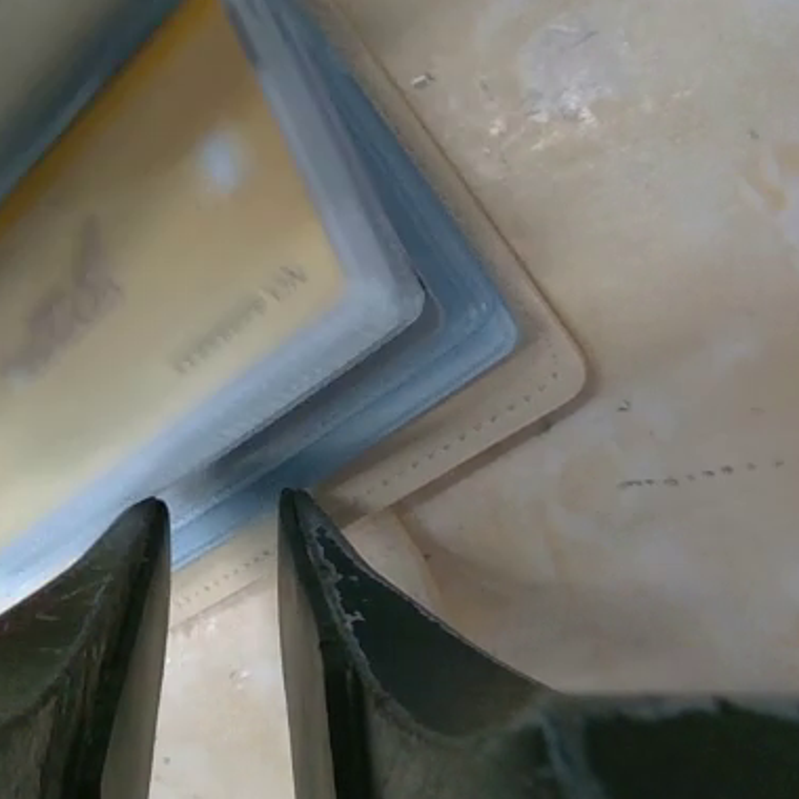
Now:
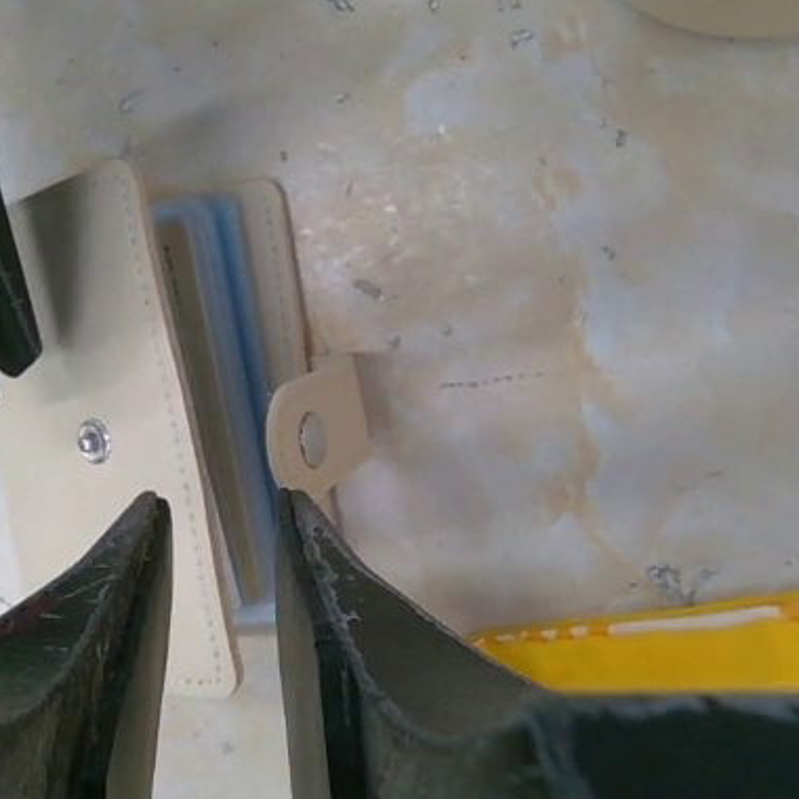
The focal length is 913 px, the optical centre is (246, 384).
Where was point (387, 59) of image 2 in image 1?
[484, 12]
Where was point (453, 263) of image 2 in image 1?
[621, 307]
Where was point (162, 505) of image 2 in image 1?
on the gripper
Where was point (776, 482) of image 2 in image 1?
out of view
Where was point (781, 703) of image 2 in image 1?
on the gripper
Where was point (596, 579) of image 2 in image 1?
out of view
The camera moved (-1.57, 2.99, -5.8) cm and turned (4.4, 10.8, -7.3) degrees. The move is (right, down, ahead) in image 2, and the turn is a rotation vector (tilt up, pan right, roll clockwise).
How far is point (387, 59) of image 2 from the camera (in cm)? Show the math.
In image 1: (484, 12)
Lens distortion: small
With the camera's turn undone = (484, 12) rotated by (-4.4, -10.8, 7.3) degrees = (341, 123)
Parallax in y = 123 - 59 = 64 px
Pixels from centre = 123 - 384 = -261 px
Depth = (focal length * move down - pixels from centre * move ahead) / parallax = (913 * 2.99 - (-261) * (-5.8)) / 64 = (2729.87 - 1513.8) / 64 = 1216.07 / 64 = 19.0 cm
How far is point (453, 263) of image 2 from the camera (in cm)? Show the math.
In image 1: (621, 307)
Lens distortion: small
With the camera's turn undone = (621, 307) rotated by (-4.4, -10.8, 7.3) degrees = (434, 415)
Parallax in y = 415 - 263 = 152 px
Pixels from centre = 415 - 384 = 31 px
Depth = (focal length * move down - pixels from centre * move ahead) / parallax = (913 * 2.99 - 31 * (-5.8)) / 152 = (2729.87 - (-179.8)) / 152 = 2909.67 / 152 = 19.1 cm
